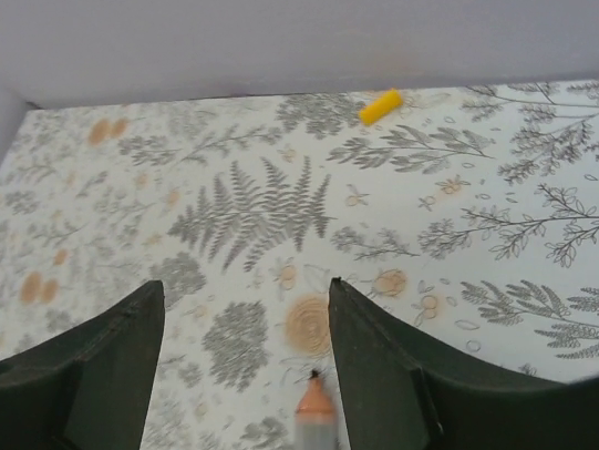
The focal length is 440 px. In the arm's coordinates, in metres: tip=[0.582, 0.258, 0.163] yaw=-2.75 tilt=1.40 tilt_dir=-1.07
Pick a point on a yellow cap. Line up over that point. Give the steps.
Yellow cap: pixel (379, 108)
Spot straight below the gripper: (380, 362)
Offset right in the picture ≈ 0.029 m
Offset up in the picture ≈ 0.172 m
Picture right, in the arm's axes = (cos(yaw), sin(yaw)) = (cos(-2.75), sin(-2.75)) = (-0.924, -0.382)
Picture up, in the arm's axes = (-sin(yaw), cos(yaw)) = (0.382, -0.924)
Move = offset right · picture right + offset up · picture up = 0.029 · (-0.924, -0.382) + 0.172 · (0.382, -0.924) = (0.039, -0.170) m
New position = tip + move = (0.582, 0.258) + (0.039, -0.170) = (0.621, 0.088) m
Length of the move = √(0.039² + (-0.170)²) = 0.174 m
Lined up to begin with (within 0.02 m)? 0.174 ≥ 0.02, so no
